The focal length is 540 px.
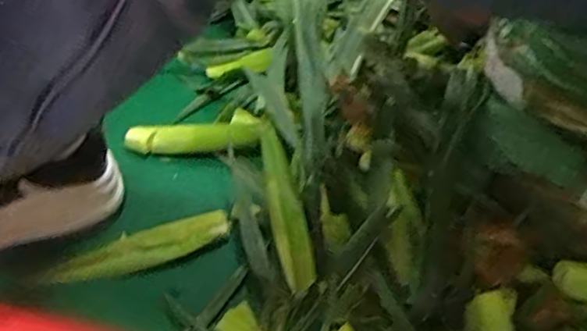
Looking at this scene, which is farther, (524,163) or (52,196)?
(52,196)

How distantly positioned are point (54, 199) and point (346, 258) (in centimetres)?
26.9

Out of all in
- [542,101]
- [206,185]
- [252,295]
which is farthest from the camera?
[206,185]

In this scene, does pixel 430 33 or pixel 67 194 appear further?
pixel 430 33

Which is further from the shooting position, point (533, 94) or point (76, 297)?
point (76, 297)

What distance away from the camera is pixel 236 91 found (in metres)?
0.686

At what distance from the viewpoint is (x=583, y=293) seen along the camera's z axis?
0.424 meters

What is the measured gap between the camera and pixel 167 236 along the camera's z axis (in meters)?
0.523

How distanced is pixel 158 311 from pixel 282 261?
0.437ft

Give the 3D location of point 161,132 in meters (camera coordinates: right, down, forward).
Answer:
(-0.146, -0.037, 0.596)

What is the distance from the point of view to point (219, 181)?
57.8cm

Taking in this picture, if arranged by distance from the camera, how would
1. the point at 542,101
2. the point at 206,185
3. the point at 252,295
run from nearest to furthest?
the point at 542,101 → the point at 252,295 → the point at 206,185

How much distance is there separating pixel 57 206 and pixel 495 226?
1.267 feet

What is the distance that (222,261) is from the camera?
540 mm

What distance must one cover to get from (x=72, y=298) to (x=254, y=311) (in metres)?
0.167

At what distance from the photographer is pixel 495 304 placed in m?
0.405

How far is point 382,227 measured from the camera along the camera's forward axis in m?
0.462

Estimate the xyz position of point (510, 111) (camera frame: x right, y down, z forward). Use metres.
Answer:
(0.182, -0.045, 0.449)

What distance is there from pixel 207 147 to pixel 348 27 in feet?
0.684

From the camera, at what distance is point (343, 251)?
0.466 m

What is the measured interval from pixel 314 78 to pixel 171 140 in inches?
6.84

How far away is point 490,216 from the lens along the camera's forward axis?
43.8cm

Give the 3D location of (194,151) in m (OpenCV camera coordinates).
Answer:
(-0.112, -0.016, 0.608)
